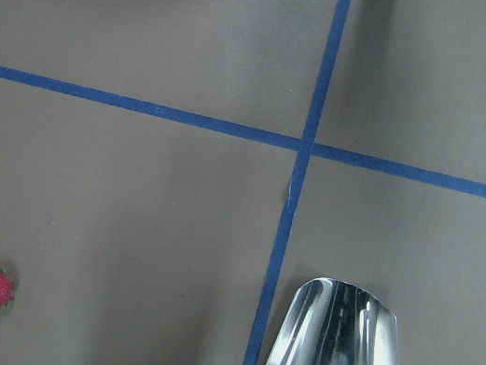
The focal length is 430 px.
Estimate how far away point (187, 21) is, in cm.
36.3
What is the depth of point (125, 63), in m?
0.364
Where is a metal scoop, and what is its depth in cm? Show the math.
Location: (333, 362)
Edges: (273, 345), (396, 345)
Size in the image = 396 − 273 = 123 px
Real size ≈ 8.8 cm
Depth = focal length × real size ÷ size in the image = 430 × 8.8 ÷ 123 = 30.8 cm
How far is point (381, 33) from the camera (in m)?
0.347
